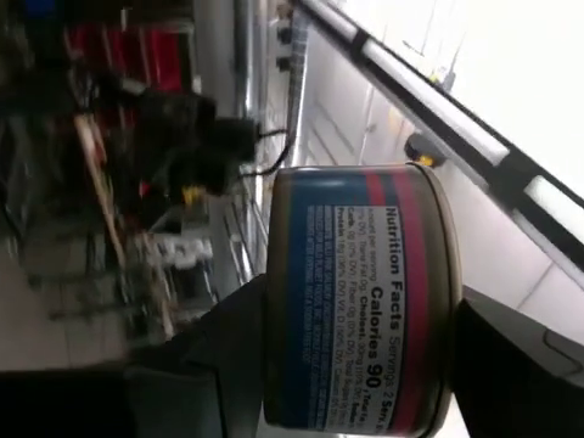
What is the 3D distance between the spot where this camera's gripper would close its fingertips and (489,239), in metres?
2.34

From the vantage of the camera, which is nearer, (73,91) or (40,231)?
(73,91)

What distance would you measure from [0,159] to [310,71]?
2728mm

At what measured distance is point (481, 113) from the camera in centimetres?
215.8

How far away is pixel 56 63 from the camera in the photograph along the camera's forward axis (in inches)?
26.79

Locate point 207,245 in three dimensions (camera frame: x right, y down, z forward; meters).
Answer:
(-0.851, 0.267, 4.065)

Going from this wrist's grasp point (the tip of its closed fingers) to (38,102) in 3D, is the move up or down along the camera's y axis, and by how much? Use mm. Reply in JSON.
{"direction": "up", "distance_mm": 206}

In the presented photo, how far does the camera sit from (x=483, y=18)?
2029 mm

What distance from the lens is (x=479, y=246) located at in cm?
224.3

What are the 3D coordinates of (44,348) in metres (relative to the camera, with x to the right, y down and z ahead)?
(-2.092, 1.099, 3.447)

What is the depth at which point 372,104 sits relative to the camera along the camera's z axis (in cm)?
297.6

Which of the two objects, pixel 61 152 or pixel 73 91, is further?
pixel 61 152

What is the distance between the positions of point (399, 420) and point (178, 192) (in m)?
0.44

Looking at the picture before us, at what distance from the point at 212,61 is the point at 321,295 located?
4.62 meters

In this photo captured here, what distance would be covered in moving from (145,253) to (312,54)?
2548 millimetres

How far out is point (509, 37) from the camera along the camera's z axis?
1897 millimetres

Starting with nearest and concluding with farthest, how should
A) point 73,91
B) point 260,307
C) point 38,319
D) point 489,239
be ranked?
point 260,307, point 73,91, point 489,239, point 38,319

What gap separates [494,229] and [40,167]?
3.64 meters

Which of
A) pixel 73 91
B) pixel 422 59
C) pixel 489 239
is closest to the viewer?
pixel 73 91

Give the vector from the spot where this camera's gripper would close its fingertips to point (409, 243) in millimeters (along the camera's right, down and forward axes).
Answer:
(8, -13, -22)

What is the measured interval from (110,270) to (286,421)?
428.9cm

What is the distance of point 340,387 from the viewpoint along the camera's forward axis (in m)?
0.09

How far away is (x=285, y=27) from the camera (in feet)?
12.36

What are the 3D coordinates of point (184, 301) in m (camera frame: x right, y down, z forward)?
(-1.204, 0.926, 4.509)

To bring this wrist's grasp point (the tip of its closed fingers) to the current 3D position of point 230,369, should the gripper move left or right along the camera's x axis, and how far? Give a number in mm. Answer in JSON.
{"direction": "left", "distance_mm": 28}

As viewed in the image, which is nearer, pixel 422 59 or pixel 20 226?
pixel 20 226

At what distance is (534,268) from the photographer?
6.290 ft
